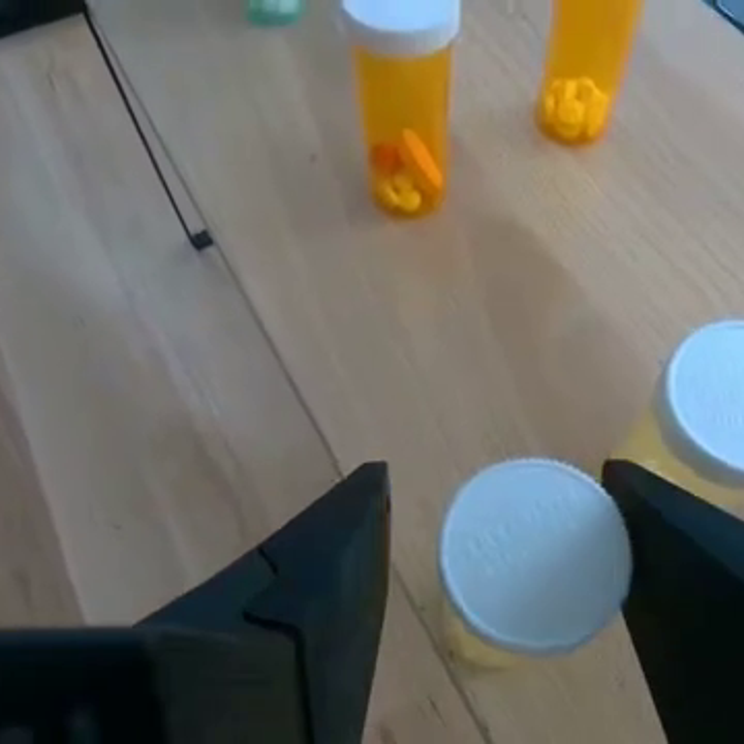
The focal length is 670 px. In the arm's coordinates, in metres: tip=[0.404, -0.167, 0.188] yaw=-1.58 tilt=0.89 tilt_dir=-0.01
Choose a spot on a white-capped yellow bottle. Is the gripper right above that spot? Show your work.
White-capped yellow bottle: pixel (734, 432)
Going straight down, the gripper lands at: (507, 486)
Offset right in the image ≈ 0.033 m
Offset up in the image ≈ 0.003 m
Image right, in the arm's axes = (cos(yaw), sin(yaw)) = (cos(-1.58), sin(-1.58)) = (-0.009, -1.000)
Image up, in the arm's axes = (-sin(yaw), cos(yaw)) = (1.000, -0.009)
Move = offset right · image right + offset up · image up = 0.033 · (-0.009, -1.000) + 0.003 · (1.000, -0.009) = (0.003, -0.033) m
Target = tip + move = (0.404, -0.167) + (0.003, -0.033) = (0.407, -0.200) m
Distance to move = √(0.003² + (-0.033)²) = 0.033 m
Lined up (within 0.02 m)? 0.033 ≥ 0.02, so no
